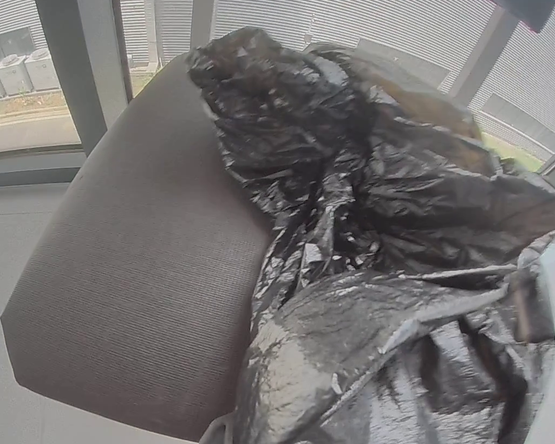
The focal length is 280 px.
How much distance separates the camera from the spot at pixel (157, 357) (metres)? 0.118m
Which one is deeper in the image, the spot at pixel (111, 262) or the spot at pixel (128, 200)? the spot at pixel (128, 200)
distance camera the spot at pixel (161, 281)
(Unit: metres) 0.139m
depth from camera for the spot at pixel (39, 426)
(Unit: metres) 0.324m
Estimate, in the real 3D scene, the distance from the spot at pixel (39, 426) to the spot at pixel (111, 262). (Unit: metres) 0.549m
